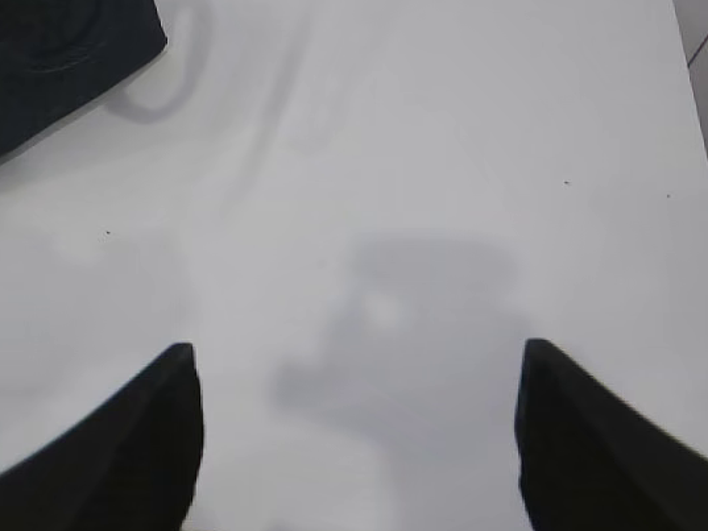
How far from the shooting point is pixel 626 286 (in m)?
0.424

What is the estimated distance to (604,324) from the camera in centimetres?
40.6

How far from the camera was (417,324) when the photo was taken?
389 mm

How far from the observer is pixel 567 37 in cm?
56.2

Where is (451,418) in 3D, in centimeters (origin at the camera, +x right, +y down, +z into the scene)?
(5.4, 8.5, 36.0)

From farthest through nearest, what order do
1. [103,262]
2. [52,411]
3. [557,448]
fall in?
1. [103,262]
2. [52,411]
3. [557,448]

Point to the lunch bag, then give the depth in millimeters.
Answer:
(32, 50), 352 millimeters

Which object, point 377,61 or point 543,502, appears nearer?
point 543,502

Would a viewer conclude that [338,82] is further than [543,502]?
Yes

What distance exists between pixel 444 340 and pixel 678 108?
30.8 cm

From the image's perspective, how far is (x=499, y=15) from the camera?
0.569 meters

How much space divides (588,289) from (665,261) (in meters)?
0.065

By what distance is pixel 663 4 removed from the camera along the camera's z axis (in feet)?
1.999

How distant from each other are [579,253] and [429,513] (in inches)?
7.97

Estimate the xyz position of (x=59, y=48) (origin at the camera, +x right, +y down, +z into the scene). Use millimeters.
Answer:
(-159, -118, 353)

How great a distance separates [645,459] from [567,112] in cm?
47.2

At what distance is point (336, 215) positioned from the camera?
1.398 feet

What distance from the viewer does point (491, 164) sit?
0.469 meters
